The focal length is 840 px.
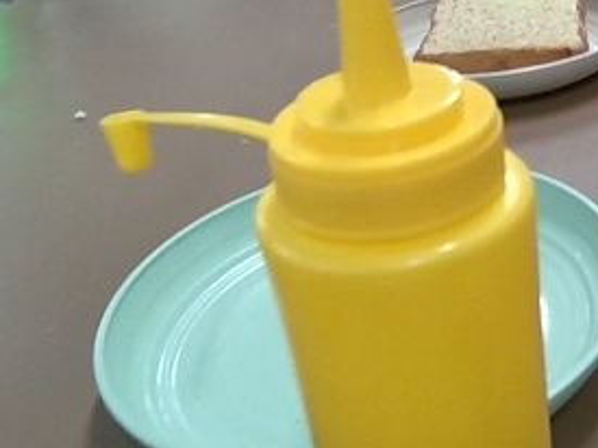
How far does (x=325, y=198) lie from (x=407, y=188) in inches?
0.48

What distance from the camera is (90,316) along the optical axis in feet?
1.287

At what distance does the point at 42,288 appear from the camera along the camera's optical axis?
422mm

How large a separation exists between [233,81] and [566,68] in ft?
0.844

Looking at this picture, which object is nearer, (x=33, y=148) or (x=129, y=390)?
(x=129, y=390)

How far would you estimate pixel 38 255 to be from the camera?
17.82 inches

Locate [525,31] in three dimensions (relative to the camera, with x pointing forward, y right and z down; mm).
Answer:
(545, 151, -129)

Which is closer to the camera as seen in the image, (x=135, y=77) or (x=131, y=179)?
(x=131, y=179)

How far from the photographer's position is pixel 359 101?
12.7 centimetres

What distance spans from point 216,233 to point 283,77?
0.265m

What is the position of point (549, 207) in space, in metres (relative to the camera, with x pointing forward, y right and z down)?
(0.352, 0.107, -0.007)

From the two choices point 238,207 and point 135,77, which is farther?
point 135,77

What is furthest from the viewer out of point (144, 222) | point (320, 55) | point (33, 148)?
point (320, 55)

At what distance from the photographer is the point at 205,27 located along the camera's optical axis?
0.787 meters

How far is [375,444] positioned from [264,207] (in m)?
0.043

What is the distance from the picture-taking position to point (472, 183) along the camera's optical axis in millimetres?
122

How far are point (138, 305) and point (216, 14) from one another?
0.526 meters

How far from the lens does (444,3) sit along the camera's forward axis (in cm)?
60.8

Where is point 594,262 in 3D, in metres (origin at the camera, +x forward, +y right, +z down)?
(0.317, 0.115, 0.015)

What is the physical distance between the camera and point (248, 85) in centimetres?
62.1

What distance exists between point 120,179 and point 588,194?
0.271m

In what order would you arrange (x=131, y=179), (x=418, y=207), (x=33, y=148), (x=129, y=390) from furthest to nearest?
(x=33, y=148), (x=131, y=179), (x=129, y=390), (x=418, y=207)

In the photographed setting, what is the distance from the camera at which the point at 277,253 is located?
5.21 inches
